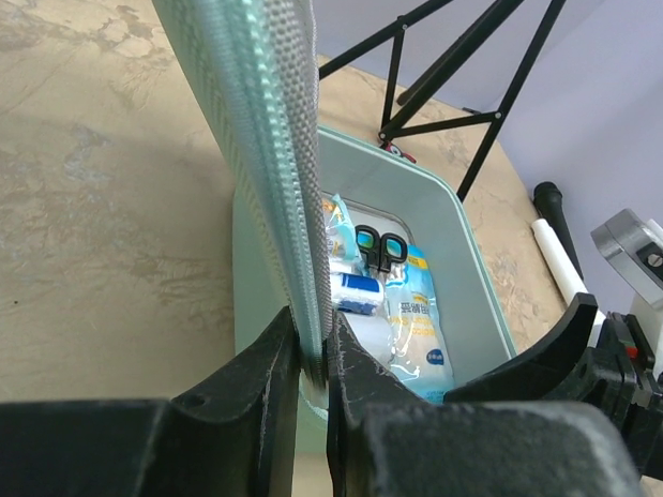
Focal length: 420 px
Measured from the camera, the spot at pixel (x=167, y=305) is 29.7 cm away.
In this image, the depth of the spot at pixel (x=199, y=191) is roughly 36.6 cm.
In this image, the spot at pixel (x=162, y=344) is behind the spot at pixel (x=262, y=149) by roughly 20.5 cm.
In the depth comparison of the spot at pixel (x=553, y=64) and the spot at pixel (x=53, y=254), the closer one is the spot at pixel (x=53, y=254).
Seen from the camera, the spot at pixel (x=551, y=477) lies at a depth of 3.0 cm.
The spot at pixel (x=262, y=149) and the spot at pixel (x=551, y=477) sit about 6.5 cm from each other.
